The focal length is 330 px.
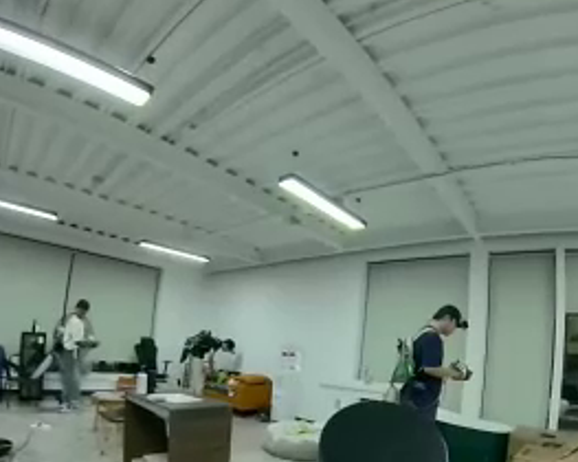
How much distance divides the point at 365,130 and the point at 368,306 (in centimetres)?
274.6

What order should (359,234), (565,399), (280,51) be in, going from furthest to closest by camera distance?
(359,234)
(565,399)
(280,51)

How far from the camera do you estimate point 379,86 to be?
2.108m

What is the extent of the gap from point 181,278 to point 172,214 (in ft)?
7.308

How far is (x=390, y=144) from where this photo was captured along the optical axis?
2.813 meters

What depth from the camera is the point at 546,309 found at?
9.832ft

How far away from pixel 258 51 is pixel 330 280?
3.578 meters

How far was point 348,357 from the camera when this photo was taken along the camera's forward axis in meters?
4.403

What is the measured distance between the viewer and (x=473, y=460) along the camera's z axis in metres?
2.314

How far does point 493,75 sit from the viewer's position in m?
1.864

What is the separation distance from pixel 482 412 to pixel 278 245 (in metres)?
4.140

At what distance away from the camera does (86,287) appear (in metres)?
5.440

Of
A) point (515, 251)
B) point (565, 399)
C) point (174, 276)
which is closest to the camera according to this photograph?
point (565, 399)

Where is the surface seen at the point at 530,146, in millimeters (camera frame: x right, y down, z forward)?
(1875, -812, 2316)

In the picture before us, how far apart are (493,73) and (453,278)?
2.756 meters

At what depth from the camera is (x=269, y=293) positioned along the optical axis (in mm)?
5817

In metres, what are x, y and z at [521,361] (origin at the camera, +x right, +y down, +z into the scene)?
(2.660, 1.371, 2.962)

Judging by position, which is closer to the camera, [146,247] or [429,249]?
[429,249]

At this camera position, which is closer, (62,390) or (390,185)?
(390,185)

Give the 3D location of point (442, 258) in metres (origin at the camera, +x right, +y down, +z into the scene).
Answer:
(2.022, 0.288, 4.112)

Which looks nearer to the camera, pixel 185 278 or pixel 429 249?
pixel 429 249

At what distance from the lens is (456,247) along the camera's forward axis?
3.986 m

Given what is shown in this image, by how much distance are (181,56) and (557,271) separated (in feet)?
13.349
